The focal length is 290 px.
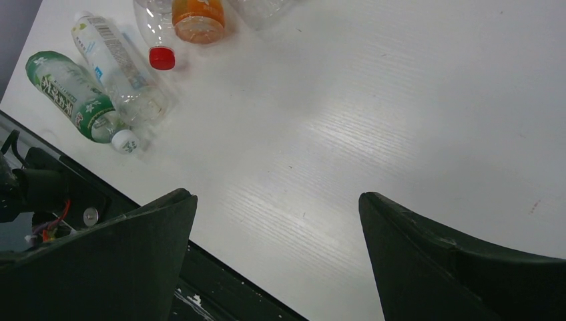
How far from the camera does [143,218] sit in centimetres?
9.9

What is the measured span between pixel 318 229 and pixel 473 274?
26.9cm

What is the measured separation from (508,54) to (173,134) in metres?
0.401

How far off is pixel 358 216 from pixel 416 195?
0.207 ft

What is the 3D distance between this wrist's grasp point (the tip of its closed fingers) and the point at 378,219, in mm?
52

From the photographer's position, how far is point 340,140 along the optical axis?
0.327 meters

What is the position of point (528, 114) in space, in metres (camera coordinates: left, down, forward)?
(-0.235, -0.043, 0.271)

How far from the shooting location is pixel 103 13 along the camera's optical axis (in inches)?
18.62

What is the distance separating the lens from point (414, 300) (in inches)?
3.48

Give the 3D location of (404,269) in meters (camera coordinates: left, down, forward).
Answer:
(-0.041, 0.037, 0.095)

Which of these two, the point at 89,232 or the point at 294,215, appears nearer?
the point at 89,232

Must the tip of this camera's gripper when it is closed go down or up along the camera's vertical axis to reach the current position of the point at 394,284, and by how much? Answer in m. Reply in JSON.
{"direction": "down", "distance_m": 0.027}

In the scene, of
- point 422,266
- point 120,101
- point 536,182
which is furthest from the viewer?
point 120,101

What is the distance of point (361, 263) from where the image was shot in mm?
307

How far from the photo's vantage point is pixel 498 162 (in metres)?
0.275

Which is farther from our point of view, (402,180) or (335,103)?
(335,103)

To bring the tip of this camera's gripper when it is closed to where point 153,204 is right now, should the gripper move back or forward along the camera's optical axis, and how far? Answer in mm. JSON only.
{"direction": "back", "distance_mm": 34}

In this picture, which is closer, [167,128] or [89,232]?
[89,232]

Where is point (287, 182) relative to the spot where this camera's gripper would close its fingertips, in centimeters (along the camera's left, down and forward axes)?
(-1.0, 1.0, 19.3)

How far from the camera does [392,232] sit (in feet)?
0.347

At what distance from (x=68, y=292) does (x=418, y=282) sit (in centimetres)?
9.1

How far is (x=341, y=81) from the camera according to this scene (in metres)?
0.333

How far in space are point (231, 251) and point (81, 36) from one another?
35.7 centimetres

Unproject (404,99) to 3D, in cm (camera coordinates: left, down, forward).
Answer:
(-13.3, -6.3, 30.8)

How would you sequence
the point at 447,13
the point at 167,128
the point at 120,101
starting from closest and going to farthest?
the point at 447,13 → the point at 120,101 → the point at 167,128

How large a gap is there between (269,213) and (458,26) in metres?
0.289

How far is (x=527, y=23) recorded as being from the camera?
27.8cm
